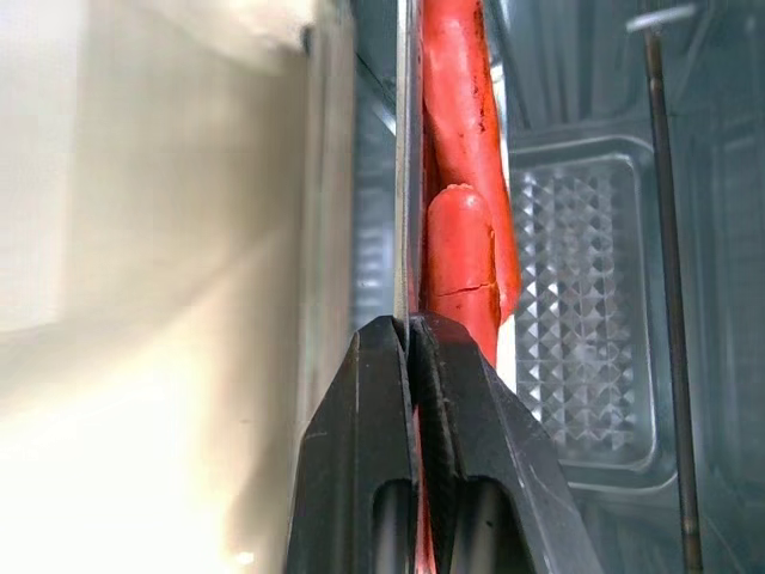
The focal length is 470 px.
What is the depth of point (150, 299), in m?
0.173
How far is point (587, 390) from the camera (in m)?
0.310
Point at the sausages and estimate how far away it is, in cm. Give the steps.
Position in the image: (460, 239)
Edge pixels: (423, 275), (495, 275)
Span in the image = 495 - 423 = 72 px
Actual span ~ 1.6 cm
Depth = focal length * actual span / span in the image = 470 * 1.6 / 72 = 10.4 cm
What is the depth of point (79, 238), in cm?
14.9
